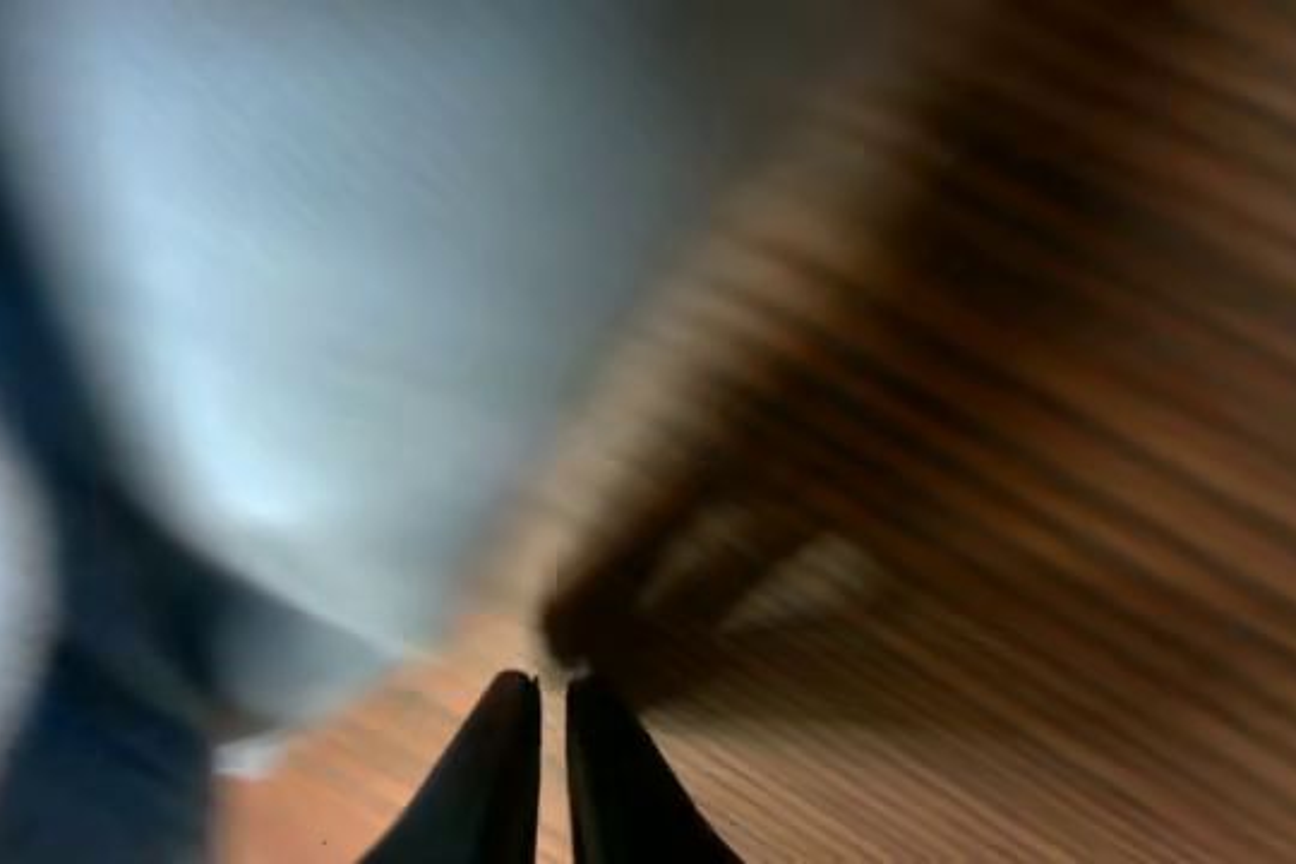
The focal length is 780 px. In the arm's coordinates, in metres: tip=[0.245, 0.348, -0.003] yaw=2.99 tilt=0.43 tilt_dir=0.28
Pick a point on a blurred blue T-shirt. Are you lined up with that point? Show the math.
Blurred blue T-shirt: at (320, 286)
Spot straight below the gripper: (561, 687)
Offset right in the picture ≈ -0.028 m
Offset up in the picture ≈ 0.049 m
Picture right, in the arm's axes = (cos(yaw), sin(yaw)) = (cos(2.99), sin(2.99)) = (-0.989, 0.151)
Picture up, in the arm's axes = (-sin(yaw), cos(yaw)) = (-0.151, -0.989)
Move = offset right × picture right + offset up × picture up = -0.028 × (-0.989, 0.151) + 0.049 × (-0.151, -0.989) = (0.020, -0.053) m
Target = tip + move = (0.245, 0.348) + (0.020, -0.053) = (0.265, 0.295) m
Length of the move = √(0.020² + (-0.053)²) = 0.057 m
Lined up (within 0.02 m)? 0.057 ≥ 0.02, so no
